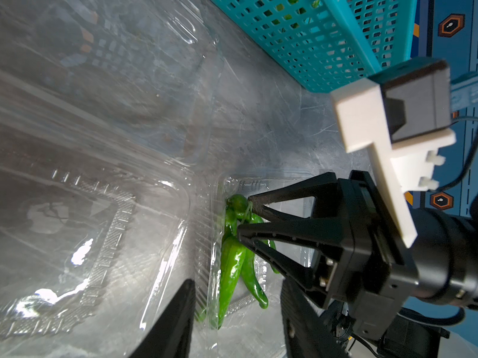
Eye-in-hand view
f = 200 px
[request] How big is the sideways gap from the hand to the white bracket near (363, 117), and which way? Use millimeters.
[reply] 64 millimeters to the right to line up with the white bracket near (363, 117).
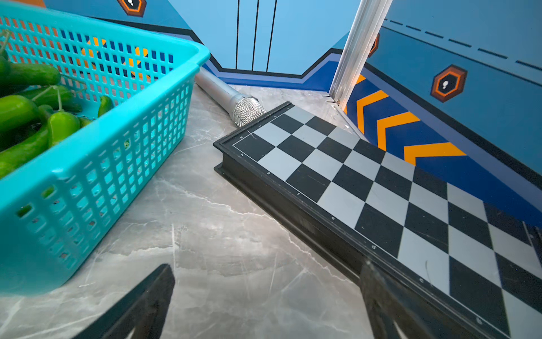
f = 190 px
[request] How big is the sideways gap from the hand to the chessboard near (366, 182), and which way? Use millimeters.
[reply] 108 millimeters to the right to line up with the chessboard near (366, 182).
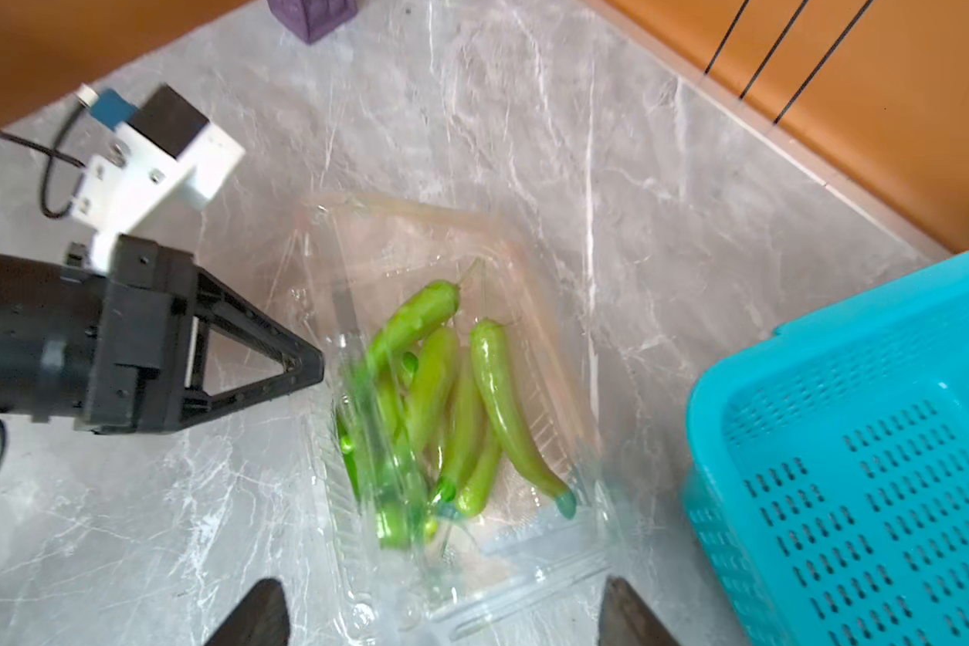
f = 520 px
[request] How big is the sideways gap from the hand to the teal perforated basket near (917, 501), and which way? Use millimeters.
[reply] 272 millimeters to the right to line up with the teal perforated basket near (917, 501).
